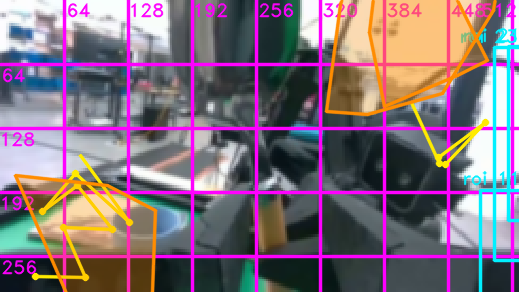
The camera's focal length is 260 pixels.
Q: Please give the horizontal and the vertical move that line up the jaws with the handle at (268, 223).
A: 0.7 cm left, 2.3 cm down
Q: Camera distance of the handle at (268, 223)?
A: 12.8 cm
